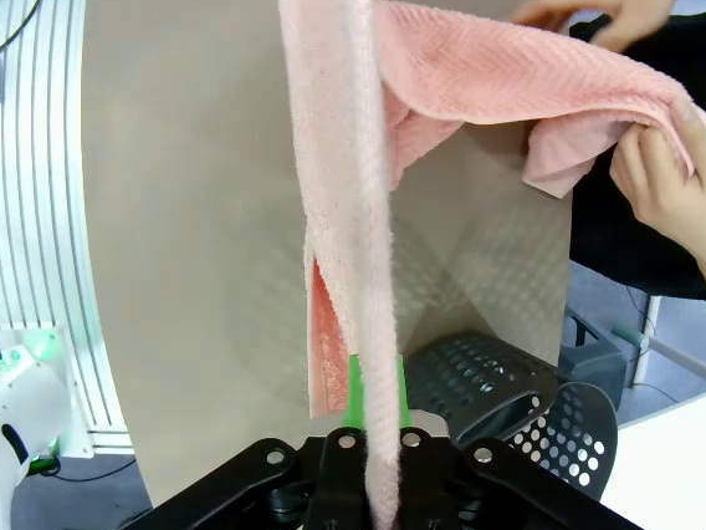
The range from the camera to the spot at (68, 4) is 19.4 in.
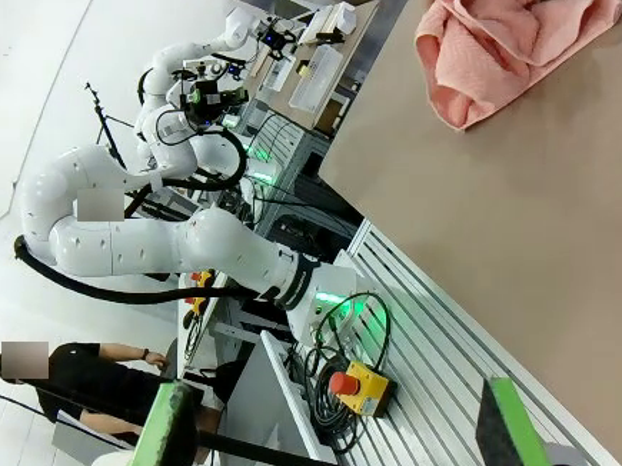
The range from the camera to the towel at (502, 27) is 24.2 in.
